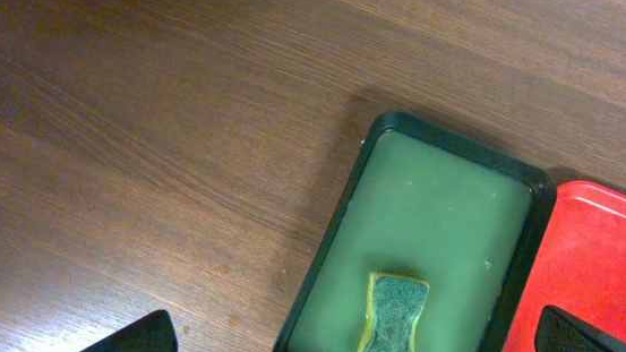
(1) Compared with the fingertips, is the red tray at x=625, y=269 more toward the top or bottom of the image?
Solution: top
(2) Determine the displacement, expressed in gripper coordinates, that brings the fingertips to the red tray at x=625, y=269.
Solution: right: 10.8 inches, down: 6.2 inches and forward: 9.1 inches
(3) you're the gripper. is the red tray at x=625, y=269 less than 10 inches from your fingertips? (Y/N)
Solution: N
